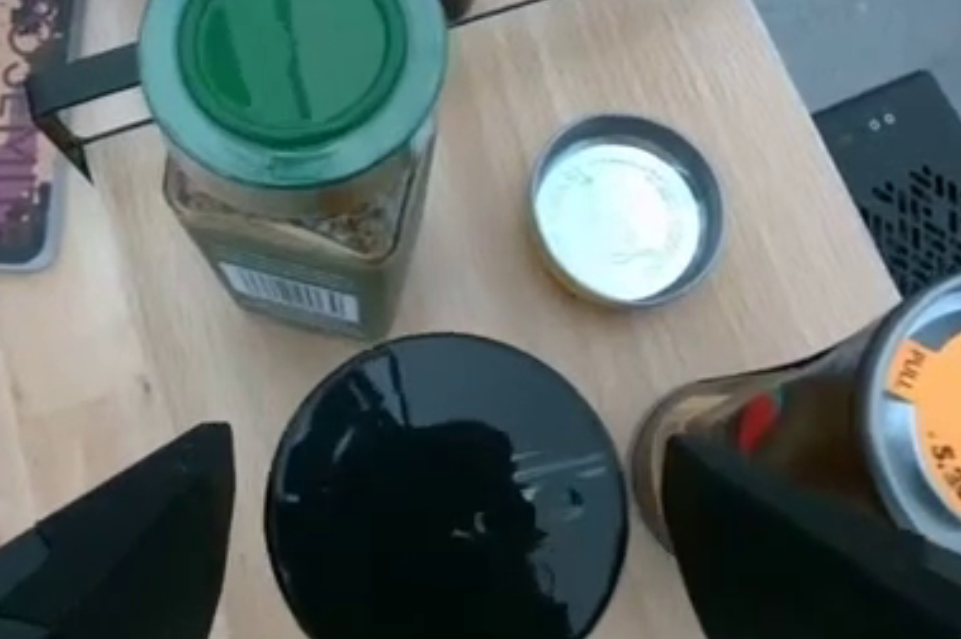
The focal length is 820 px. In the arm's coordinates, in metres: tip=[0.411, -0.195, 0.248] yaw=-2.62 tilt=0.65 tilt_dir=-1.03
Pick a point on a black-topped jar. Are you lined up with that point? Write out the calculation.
Black-topped jar: at (442, 488)
Going straight down, the gripper lands at: (457, 467)
Offset right in the image ~ -0.003 m
Offset up in the image ~ -0.003 m
Image right, in the arm's axes = (cos(yaw), sin(yaw)) = (cos(-2.62), sin(-2.62)) = (-0.867, -0.498)
Image up, in the arm's axes = (-sin(yaw), cos(yaw)) = (0.498, -0.867)
Move = offset right * image right + offset up * image up = -0.003 * (-0.867, -0.498) + (-0.003) * (0.498, -0.867) = (0.001, 0.004) m
Target = tip + move = (0.411, -0.195) + (0.001, 0.004) = (0.412, -0.191) m
Length of the move = sqrt(0.001**2 + 0.004**2) = 0.004 m
Lined up (within 0.02 m)? 0.004 < 0.02, so yes
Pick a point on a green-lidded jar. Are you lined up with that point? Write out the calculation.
Green-lidded jar: at (290, 49)
Going straight down, the gripper lands at: (457, 467)
Offset right in the image ~ -0.023 m
Offset up in the image ~ 0.058 m
Image right, in the arm's axes = (cos(yaw), sin(yaw)) = (cos(-2.62), sin(-2.62)) = (-0.867, -0.498)
Image up, in the arm's axes = (-sin(yaw), cos(yaw)) = (0.498, -0.867)
Move = offset right * image right + offset up * image up = -0.023 * (-0.867, -0.498) + 0.058 * (0.498, -0.867) = (0.049, -0.039) m
Target = tip + move = (0.411, -0.195) + (0.049, -0.039) = (0.460, -0.234) m
Length of the move = sqrt(0.049**2 + (-0.039)**2) = 0.063 m
Lined up (within 0.02 m)? 0.063 >= 0.02, so no
